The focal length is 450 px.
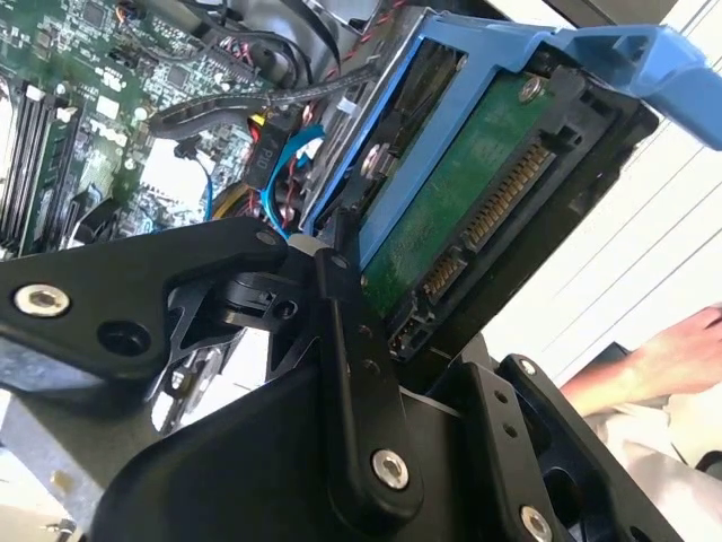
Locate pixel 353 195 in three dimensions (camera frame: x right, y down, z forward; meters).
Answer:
(-0.002, -0.028, 0.172)

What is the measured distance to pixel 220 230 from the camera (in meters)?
0.10

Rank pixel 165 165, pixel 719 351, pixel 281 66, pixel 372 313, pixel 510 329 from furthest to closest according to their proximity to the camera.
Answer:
pixel 719 351 > pixel 510 329 > pixel 165 165 > pixel 281 66 > pixel 372 313

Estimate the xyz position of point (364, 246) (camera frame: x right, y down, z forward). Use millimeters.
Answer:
(2, -7, 140)

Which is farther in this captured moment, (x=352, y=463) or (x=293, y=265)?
(x=293, y=265)

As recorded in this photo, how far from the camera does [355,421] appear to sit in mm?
70

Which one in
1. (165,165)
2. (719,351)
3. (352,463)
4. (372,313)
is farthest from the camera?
(719,351)

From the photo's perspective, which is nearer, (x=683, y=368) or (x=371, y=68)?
(x=371, y=68)

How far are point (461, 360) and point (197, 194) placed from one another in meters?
0.29

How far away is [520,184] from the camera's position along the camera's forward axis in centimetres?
9.4

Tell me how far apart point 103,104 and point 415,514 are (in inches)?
14.03

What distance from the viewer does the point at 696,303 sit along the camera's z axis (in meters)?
0.56

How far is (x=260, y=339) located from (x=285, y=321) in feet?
0.47

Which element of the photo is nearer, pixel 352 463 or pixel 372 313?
pixel 352 463

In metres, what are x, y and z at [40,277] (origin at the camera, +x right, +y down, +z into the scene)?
(-0.049, 0.001, 0.068)

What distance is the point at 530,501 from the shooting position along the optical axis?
0.07m

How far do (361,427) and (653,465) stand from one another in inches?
34.14

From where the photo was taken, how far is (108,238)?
0.37m

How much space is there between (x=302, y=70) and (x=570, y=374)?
15.92 inches

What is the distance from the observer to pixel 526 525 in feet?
0.22

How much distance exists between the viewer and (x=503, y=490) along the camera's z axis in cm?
7.3

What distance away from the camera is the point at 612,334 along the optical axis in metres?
0.45

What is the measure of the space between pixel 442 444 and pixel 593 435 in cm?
4.2
